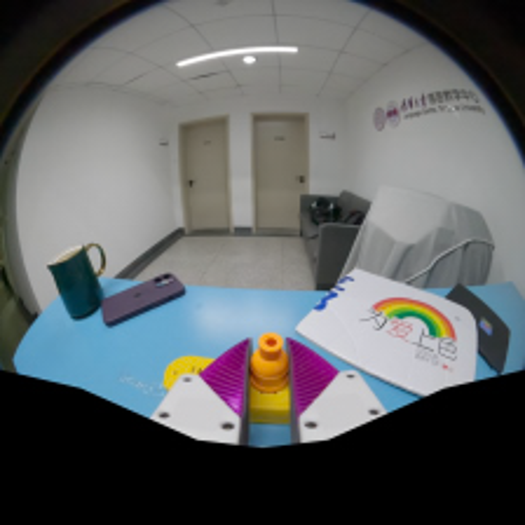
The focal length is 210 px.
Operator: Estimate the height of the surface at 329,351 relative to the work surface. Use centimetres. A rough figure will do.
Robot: 0 cm
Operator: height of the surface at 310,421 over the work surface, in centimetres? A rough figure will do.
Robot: 11 cm
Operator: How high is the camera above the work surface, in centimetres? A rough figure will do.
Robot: 20 cm
